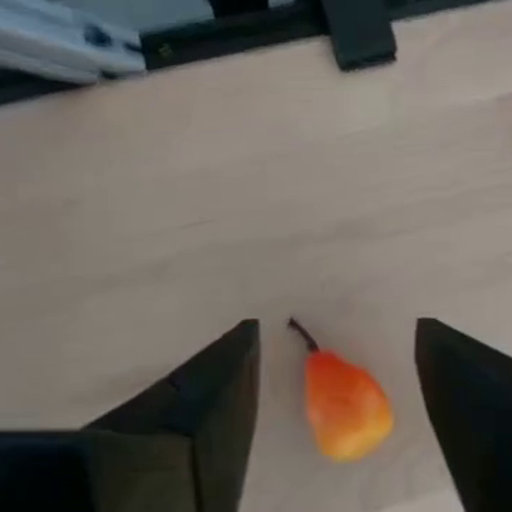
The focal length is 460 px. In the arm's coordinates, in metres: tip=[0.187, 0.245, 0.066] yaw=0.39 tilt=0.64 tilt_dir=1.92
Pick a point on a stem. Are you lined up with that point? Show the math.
Stem: pixel (295, 326)
Going straight down, the gripper lands at: (316, 354)
Offset right in the image ≈ -0.008 m
Offset up in the image ≈ 0.011 m
Image right, in the arm's axes = (cos(yaw), sin(yaw)) = (cos(0.39), sin(0.39)) = (0.925, 0.380)
Image up, in the arm's axes = (-sin(yaw), cos(yaw)) = (-0.380, 0.925)
Move = offset right × image right + offset up × image up = -0.008 × (0.925, 0.380) + 0.011 × (-0.380, 0.925) = (-0.012, 0.007) m
Target = tip + move = (0.187, 0.245) + (-0.012, 0.007) = (0.175, 0.252) m
Length of the move = √((-0.012)² + 0.007²) = 0.014 m
Lined up (within 0.02 m)? 0.014 < 0.02, so yes
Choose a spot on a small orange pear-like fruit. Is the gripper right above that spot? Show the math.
Small orange pear-like fruit: pixel (349, 407)
Going straight down, the gripper lands at: (316, 354)
Offset right in the image ≈ 0.009 m
Offset up in the image ≈ -0.018 m
Image right, in the arm's axes = (cos(yaw), sin(yaw)) = (cos(0.39), sin(0.39)) = (0.925, 0.380)
Image up, in the arm's axes = (-sin(yaw), cos(yaw)) = (-0.380, 0.925)
Move = offset right × image right + offset up × image up = 0.009 × (0.925, 0.380) + (-0.018) × (-0.380, 0.925) = (0.015, -0.013) m
Target = tip + move = (0.187, 0.245) + (0.015, -0.013) = (0.202, 0.232) m
Length of the move = √(0.015² + (-0.013)²) = 0.01985 m
Lined up (within 0.02 m)? 0.01985 < 0.02, so yes
